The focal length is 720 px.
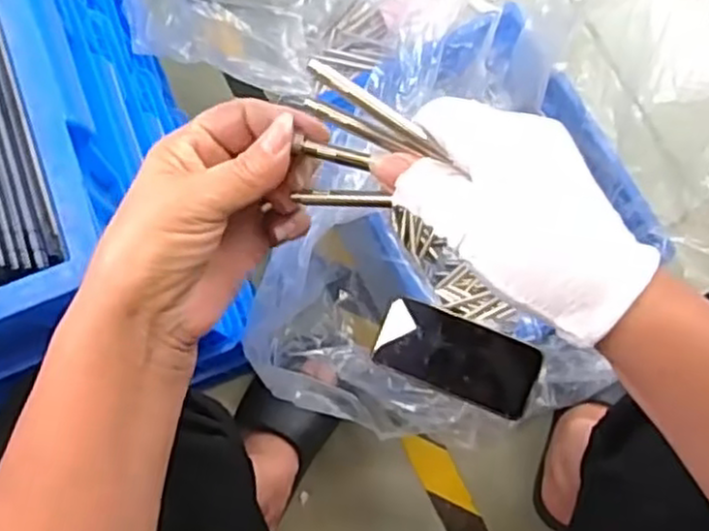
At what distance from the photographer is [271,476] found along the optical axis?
2.308ft

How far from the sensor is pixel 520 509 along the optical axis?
0.80 m

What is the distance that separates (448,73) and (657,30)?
21.6 centimetres

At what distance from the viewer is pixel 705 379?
0.28m

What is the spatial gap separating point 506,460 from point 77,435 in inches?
24.11

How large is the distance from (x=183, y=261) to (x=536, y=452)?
0.61 m

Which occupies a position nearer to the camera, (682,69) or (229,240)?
(229,240)

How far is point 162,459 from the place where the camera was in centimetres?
34.0

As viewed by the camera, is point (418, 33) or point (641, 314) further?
point (418, 33)

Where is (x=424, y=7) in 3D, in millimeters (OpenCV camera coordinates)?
(59, -218, 605)

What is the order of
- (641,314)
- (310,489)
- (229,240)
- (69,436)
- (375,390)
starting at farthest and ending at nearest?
(310,489) > (375,390) > (229,240) > (69,436) > (641,314)

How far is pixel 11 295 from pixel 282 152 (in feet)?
0.52

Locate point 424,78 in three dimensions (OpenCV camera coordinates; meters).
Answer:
(0.058, -0.156, 0.595)

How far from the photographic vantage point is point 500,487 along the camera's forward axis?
819mm

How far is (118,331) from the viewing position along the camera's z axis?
0.31 meters

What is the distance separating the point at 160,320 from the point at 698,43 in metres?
0.56

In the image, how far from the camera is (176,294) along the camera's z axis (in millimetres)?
314

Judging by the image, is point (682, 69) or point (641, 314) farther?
point (682, 69)

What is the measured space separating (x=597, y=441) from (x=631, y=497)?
0.09 metres

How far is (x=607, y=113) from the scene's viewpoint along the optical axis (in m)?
0.73

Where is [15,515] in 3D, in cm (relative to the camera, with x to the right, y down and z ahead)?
(-14.5, 10.7, 30.6)

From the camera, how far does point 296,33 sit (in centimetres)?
90.0

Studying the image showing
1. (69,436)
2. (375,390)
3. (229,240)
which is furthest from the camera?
(375,390)
